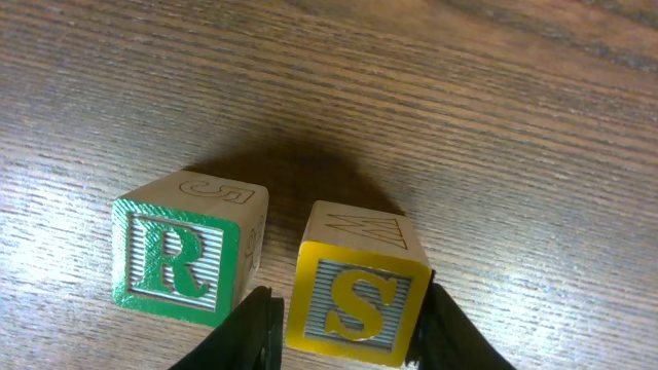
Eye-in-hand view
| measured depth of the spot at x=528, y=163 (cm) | 9.8 |
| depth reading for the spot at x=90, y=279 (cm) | 11.8 |
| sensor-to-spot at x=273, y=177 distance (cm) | 10.4 |
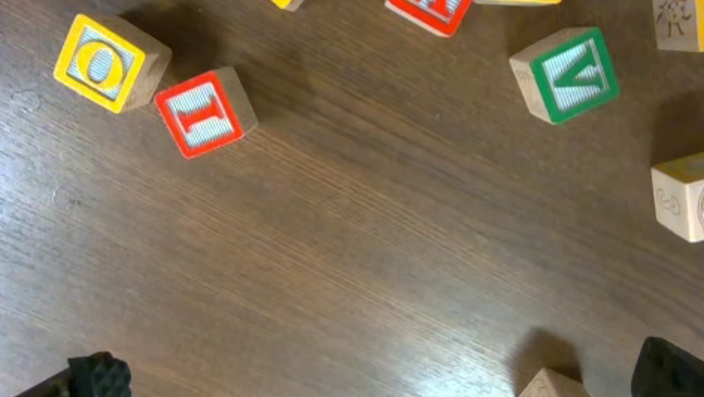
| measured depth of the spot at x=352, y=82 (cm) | 23.1 |
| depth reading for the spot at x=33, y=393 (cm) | 7.3 |
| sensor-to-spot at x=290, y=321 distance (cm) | 27.5 |
